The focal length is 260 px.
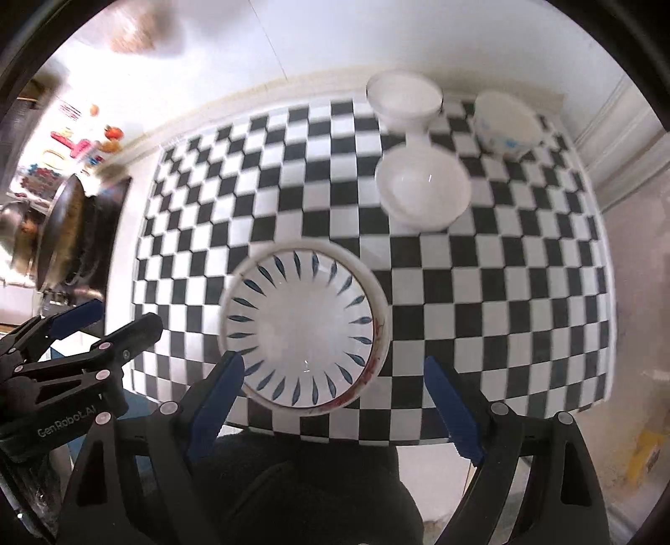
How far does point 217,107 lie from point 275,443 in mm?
570

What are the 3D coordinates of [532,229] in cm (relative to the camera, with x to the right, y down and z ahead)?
(28.3, -8.1, 28.1)

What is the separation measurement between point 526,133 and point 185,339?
611 millimetres

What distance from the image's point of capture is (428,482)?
81.3cm

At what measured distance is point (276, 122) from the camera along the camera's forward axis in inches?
14.74

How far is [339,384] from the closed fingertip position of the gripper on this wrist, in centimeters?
16.0

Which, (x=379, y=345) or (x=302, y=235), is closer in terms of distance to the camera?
(x=379, y=345)

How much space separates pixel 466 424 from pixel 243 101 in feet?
1.74

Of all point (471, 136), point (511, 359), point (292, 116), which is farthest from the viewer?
point (292, 116)

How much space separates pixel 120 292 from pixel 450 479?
131.8 centimetres

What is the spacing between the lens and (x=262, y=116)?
383mm

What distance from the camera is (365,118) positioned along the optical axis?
13.65 inches

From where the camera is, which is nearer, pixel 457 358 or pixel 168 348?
pixel 457 358

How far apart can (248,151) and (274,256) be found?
0.724ft

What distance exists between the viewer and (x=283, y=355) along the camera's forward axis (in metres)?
0.30

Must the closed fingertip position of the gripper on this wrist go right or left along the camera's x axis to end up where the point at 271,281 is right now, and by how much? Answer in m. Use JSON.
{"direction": "left", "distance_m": 0.076}

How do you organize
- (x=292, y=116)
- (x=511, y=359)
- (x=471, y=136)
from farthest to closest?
(x=292, y=116) → (x=471, y=136) → (x=511, y=359)

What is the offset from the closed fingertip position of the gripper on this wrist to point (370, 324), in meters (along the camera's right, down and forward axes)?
(0.038, 0.004, 0.141)

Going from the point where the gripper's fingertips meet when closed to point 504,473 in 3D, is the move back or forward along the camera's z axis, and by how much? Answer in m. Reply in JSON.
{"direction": "back", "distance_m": 0.084}

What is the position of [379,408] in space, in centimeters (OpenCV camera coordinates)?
(5.5, 14.9, 28.6)

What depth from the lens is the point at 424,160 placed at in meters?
0.30

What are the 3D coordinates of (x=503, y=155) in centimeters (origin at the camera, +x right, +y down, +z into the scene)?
(25.8, -19.7, 29.3)

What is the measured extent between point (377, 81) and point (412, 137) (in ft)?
0.39

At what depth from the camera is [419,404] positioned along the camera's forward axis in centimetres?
27.9

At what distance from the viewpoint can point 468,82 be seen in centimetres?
29.3

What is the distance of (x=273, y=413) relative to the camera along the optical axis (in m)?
0.31

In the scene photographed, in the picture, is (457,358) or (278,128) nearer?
(457,358)
